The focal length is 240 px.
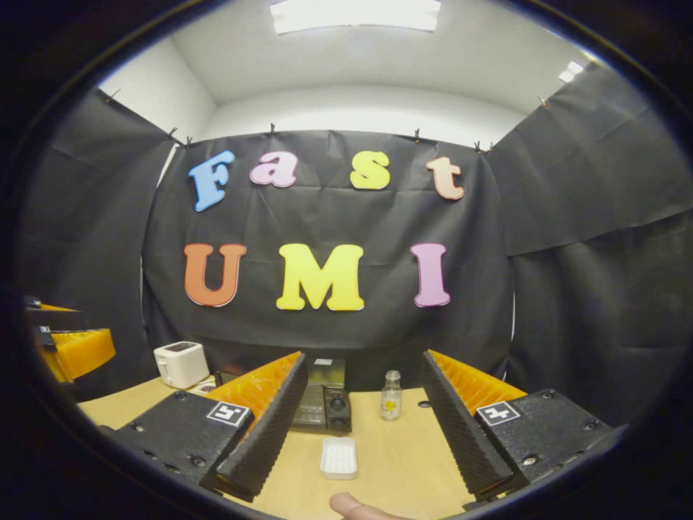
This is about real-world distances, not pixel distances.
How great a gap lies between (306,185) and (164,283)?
884mm

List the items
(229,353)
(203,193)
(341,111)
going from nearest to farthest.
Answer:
1. (229,353)
2. (203,193)
3. (341,111)

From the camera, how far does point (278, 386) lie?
0.340 ft

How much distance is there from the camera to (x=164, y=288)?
2.820ft

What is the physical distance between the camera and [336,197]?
1.036m

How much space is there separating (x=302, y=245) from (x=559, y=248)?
1.073 m

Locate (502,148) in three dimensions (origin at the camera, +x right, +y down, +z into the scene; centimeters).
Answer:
(85.6, -72.1, 93.7)

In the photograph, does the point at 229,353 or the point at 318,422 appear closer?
the point at 318,422

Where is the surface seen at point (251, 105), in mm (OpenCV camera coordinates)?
(-884, -1569, 1517)

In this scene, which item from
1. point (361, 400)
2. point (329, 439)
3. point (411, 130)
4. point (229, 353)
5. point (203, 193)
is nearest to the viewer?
point (329, 439)

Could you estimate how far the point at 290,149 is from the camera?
3.558ft

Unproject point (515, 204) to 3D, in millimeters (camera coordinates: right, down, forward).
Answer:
(825, -321, 891)

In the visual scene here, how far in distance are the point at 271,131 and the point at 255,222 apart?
0.657m

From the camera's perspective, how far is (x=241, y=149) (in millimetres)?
1055

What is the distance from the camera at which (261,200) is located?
100.9cm

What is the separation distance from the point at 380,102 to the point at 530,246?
65.70 inches

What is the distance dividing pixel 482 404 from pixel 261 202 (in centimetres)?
110.7

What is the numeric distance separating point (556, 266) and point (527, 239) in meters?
0.226

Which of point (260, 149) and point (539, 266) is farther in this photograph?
point (260, 149)

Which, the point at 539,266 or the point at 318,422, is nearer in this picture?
the point at 318,422

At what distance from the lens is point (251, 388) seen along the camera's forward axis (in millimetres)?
92

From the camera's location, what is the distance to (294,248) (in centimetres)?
96.8

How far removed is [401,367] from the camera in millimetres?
848
